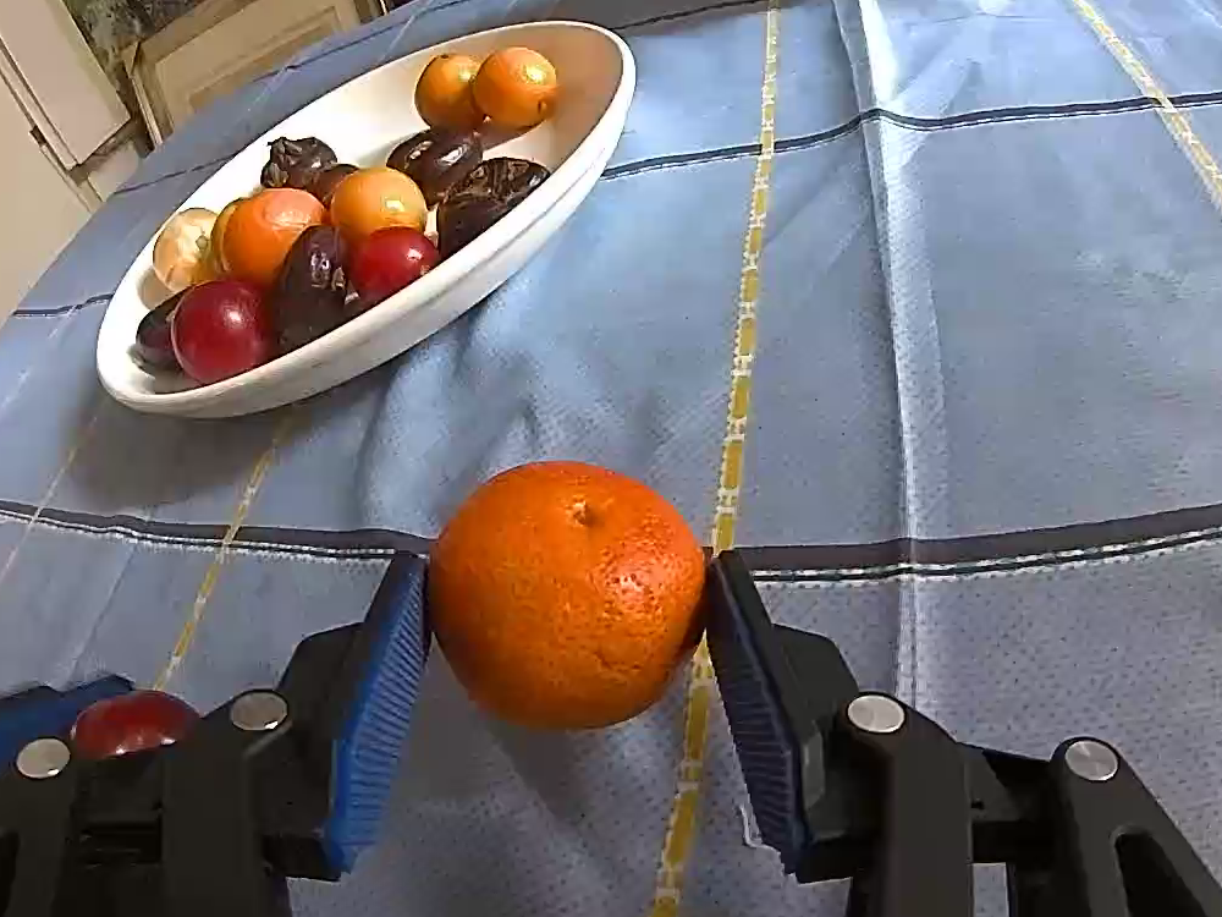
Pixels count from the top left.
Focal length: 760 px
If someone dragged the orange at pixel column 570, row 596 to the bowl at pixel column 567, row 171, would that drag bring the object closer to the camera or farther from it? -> Farther
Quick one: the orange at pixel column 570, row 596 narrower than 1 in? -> No
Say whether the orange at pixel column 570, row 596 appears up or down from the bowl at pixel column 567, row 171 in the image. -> Down
